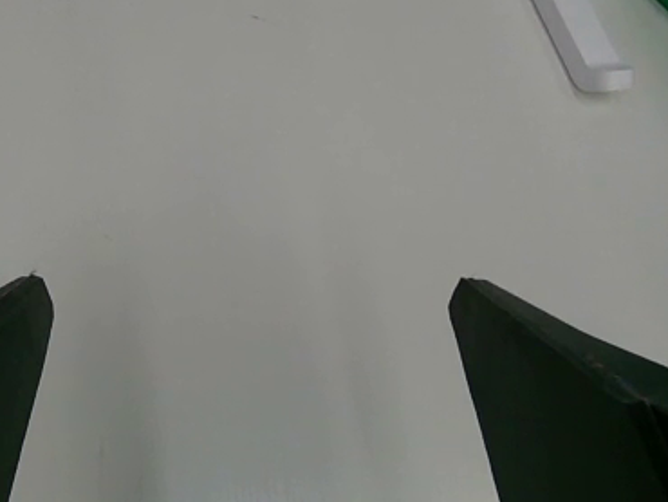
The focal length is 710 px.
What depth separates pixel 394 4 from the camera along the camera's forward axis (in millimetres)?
506

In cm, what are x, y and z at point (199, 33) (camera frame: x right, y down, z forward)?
(-8.7, -14.1, 44.4)

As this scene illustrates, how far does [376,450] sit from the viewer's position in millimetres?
366

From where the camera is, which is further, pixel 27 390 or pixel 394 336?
pixel 394 336

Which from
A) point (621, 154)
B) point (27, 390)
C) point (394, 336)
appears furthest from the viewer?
point (621, 154)

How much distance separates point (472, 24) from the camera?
52.0 centimetres

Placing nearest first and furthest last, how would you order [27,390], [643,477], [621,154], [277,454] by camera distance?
[643,477] → [27,390] → [277,454] → [621,154]

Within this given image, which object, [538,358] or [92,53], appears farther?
[92,53]

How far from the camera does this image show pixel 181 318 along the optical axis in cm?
36.3

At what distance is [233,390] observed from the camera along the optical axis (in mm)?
357

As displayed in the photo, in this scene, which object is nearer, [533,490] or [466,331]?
[533,490]

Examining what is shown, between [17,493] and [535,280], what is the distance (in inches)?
12.09

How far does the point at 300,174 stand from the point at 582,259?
185mm

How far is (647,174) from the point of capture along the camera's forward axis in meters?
0.51

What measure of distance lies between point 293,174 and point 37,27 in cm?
18.3

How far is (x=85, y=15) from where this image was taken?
42.5 centimetres

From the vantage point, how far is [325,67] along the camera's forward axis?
462 mm

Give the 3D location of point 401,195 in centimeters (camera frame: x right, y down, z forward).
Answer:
(4.0, -3.4, 43.7)

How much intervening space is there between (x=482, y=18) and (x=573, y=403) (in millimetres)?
472

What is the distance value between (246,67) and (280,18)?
0.05 metres

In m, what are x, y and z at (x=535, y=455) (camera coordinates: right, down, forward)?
(0.031, 0.032, 0.115)

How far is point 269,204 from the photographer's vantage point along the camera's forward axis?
406 mm

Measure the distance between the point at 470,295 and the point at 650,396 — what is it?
2.34 inches
